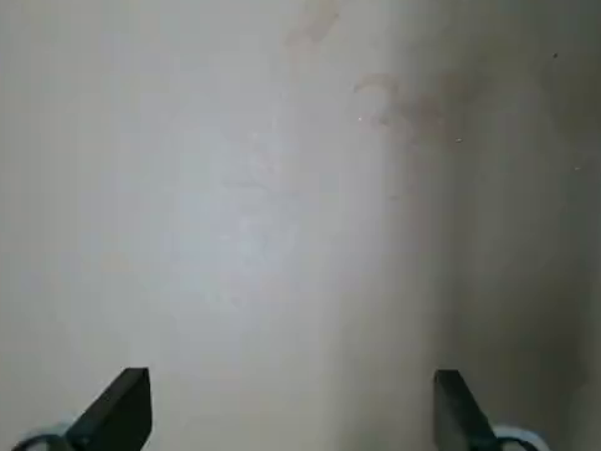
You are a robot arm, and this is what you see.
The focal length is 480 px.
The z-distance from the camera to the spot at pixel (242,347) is 626 mm.
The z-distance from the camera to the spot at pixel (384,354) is 613 mm.
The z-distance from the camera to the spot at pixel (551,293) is 575 mm.
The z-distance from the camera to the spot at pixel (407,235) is 570 mm.
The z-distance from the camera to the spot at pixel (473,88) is 519 mm.
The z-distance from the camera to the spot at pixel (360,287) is 592 mm.
